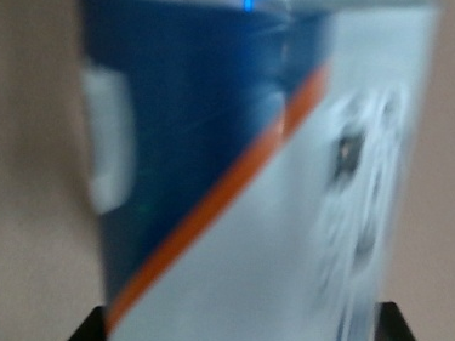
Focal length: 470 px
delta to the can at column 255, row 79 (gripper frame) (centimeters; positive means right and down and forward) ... [0.6, -8.0, -6.0]
